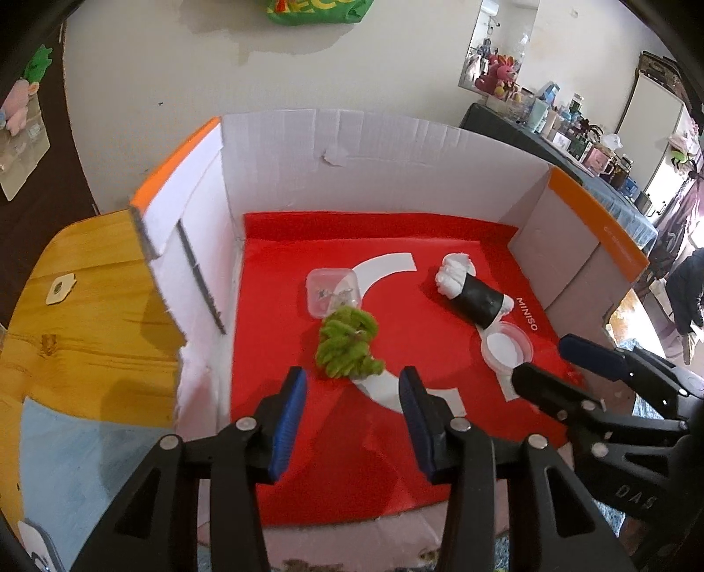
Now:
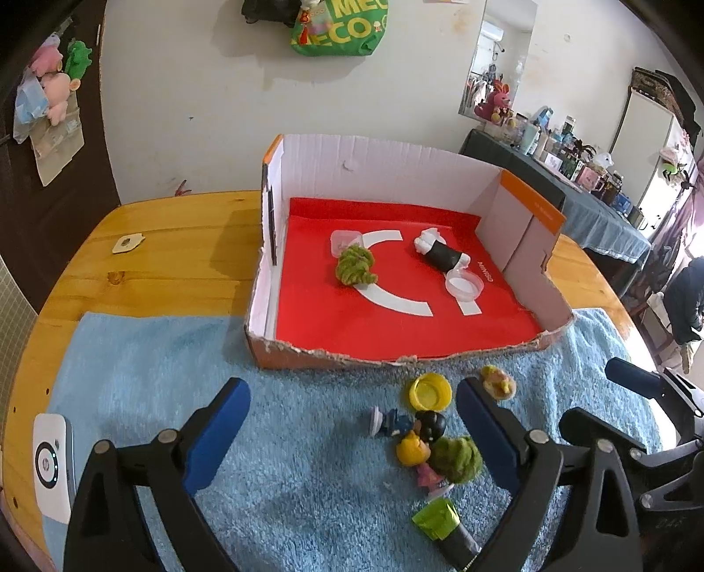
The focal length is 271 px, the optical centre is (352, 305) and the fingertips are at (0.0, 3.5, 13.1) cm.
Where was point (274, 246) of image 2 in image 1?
[216, 312]
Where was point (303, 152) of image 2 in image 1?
[256, 140]
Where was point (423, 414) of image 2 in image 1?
out of view
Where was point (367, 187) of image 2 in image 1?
[360, 189]
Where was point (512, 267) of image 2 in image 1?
[561, 308]
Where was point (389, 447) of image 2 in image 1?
out of view
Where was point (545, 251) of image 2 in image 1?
[612, 299]
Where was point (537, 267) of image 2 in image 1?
[597, 317]
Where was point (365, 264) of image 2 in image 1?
[364, 346]
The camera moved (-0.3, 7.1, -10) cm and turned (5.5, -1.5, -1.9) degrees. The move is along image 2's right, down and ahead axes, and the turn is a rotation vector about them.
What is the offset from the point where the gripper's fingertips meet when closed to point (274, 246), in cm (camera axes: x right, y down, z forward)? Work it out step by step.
Same point in image 1: (216, 312)
Lens distortion: small
With the camera's turn undone = (216, 312) rotated by (-5.5, 1.5, 1.9) degrees = (223, 334)
Disparity in y = 334 - 246 = 88 px
Pixels from centre = 334 - 305 = 29 px
Depth = (focal length * move down - pixels from centre * move ahead) / disparity = (271 * 7.1 - 29 * (-10)) / 88 = (1924.1 - (-290)) / 88 = 2214.1 / 88 = 25.2 cm
Right of the camera ~ -7.5 cm
Down from the camera ~ -5.7 cm
Offset = (right, down, depth) - fingertips = (-7.5, -5.7, 25.2) - (0.0, 3.5, 13.1) = (-7.5, -9.2, 12.1) cm
Between the fingers? no
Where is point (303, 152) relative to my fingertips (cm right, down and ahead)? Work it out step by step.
Same point in image 1: (256, 140)
Lens distortion: too large to triangulate
Depth ~ 25.6 cm
Right of the camera ~ -5.3 cm
Down from the camera ~ -16.5 cm
Offset = (right, down, depth) - fingertips = (-5.3, -16.5, 25.6) - (0.0, 3.5, 13.1) = (-5.3, -20.0, 12.5) cm
Between the fingers? no
